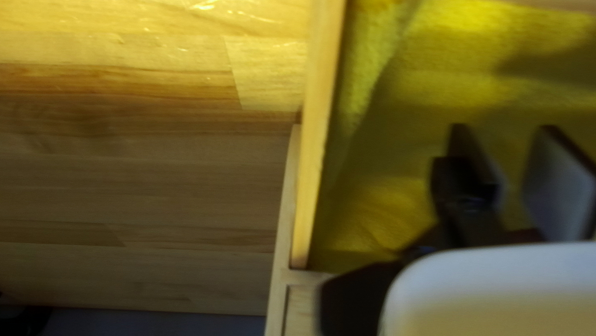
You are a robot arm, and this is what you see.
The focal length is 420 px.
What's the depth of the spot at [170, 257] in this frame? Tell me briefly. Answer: The depth of the spot at [170, 257] is 39.3 cm.
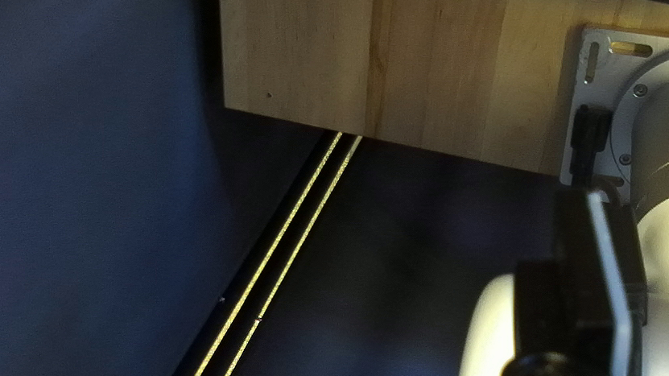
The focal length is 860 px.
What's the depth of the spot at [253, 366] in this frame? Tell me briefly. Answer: The depth of the spot at [253, 366] is 79.4 cm.
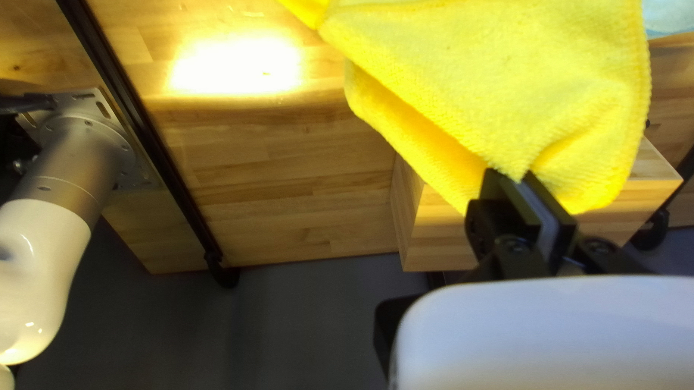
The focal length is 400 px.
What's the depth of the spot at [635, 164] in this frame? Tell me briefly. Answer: The depth of the spot at [635, 164] is 49.2 cm.
